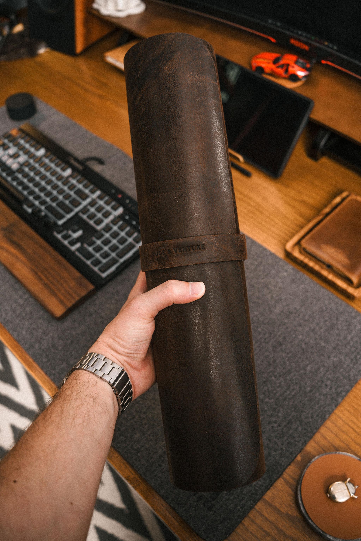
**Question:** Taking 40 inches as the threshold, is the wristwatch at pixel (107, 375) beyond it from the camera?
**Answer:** no

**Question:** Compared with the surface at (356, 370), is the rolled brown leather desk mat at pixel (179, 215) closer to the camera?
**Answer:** yes

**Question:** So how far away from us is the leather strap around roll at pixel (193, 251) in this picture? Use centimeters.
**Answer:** 37.7 centimeters

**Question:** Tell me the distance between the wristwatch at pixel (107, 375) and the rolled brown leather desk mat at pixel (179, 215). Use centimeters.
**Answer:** 18.5 centimeters

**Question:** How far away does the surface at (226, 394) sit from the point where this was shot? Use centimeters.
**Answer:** 38.7 centimeters

